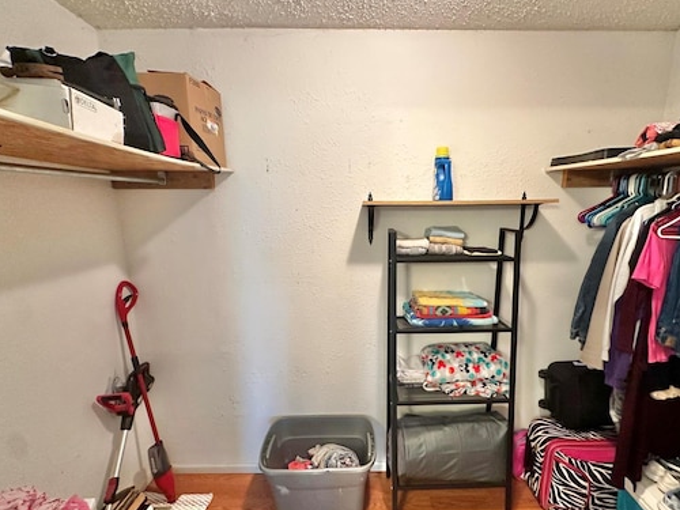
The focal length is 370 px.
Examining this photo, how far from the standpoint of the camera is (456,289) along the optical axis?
1.86 meters

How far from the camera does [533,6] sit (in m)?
1.52

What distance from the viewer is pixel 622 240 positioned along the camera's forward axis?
53.2 inches

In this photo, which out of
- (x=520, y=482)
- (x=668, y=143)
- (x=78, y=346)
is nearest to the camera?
(x=668, y=143)

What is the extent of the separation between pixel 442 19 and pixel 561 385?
178 centimetres

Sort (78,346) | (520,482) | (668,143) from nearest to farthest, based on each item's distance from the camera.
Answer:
(668,143) < (78,346) < (520,482)

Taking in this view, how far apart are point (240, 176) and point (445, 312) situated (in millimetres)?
1148

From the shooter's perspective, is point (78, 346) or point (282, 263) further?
point (282, 263)

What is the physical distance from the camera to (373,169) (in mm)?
1800

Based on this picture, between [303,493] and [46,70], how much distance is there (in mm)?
1676

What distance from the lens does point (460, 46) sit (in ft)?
5.65

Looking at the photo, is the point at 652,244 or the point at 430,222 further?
the point at 430,222

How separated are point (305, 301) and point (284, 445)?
79 centimetres

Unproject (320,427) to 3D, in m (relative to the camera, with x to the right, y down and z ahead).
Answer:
(-0.10, 0.93, 1.97)

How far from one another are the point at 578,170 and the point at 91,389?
237cm

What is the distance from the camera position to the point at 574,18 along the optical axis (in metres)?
1.59

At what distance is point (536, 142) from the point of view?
1.75 meters

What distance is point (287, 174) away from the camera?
1.82 metres

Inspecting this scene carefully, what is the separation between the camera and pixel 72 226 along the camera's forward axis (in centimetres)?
157

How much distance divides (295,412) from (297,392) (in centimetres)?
12

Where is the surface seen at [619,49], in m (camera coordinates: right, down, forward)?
(1.29, -0.94, 1.68)

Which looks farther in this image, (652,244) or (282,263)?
(282,263)

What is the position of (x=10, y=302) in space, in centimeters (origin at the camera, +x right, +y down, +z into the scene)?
(-105, 16, 127)
